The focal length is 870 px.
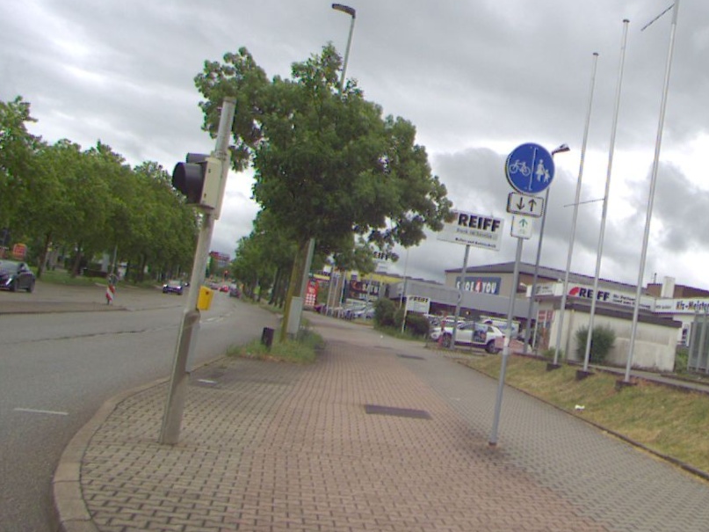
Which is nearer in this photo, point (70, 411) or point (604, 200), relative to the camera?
point (70, 411)

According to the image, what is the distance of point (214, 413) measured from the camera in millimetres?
10089

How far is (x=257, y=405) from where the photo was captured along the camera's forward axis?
11.3 meters

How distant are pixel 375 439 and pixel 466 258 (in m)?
31.0

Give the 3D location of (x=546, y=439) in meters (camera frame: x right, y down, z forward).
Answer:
(2.57, 2.22, 11.28)

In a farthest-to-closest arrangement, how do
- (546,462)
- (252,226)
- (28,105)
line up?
(28,105), (252,226), (546,462)

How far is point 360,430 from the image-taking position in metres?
10.1

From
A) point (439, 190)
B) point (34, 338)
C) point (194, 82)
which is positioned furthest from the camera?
point (194, 82)

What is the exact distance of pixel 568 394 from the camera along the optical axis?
61.5 feet

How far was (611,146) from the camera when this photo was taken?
65.3ft

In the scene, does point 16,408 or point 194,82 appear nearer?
point 16,408

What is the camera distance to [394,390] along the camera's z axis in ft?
54.1

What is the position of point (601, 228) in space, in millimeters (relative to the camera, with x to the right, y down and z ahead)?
(5881, -884, 20094)

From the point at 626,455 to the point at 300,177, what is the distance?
43.9 ft

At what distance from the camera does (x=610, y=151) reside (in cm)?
1996

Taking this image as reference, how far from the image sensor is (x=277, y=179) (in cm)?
2283

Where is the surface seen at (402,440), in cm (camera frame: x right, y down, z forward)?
(57, 190, 980)

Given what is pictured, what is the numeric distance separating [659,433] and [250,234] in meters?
44.3

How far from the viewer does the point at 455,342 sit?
39948mm

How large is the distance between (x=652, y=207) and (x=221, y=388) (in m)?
9.14

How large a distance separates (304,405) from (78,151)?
67729mm

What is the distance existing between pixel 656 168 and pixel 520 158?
7961 millimetres

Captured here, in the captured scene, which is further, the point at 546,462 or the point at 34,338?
the point at 34,338
